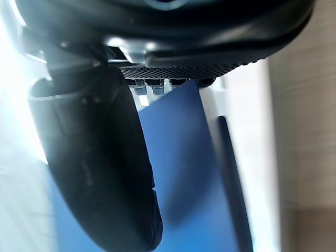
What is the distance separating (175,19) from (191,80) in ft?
0.197

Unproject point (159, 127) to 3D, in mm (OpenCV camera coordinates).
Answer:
(-8, 1, 112)

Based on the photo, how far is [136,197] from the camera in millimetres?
71

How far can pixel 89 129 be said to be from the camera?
0.172ft

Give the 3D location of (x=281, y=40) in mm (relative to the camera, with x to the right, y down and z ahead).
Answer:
(45, -34, 64)

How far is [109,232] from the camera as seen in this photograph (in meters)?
0.069

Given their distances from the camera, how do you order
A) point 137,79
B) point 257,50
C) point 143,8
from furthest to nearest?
point 137,79, point 257,50, point 143,8

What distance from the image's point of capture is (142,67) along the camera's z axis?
0.226 ft

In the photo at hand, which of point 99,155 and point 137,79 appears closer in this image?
point 99,155

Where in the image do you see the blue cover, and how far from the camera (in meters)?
(189, 174), 0.110 meters

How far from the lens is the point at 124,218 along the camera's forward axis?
0.221 feet

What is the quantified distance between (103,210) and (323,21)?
0.296 m

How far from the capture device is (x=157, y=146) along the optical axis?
0.112 metres

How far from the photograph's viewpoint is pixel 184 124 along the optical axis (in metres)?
0.108

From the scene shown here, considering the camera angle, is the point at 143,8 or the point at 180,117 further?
the point at 180,117

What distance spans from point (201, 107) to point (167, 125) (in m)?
0.026

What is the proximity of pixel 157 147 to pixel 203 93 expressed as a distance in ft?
0.158

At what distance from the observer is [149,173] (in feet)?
0.261
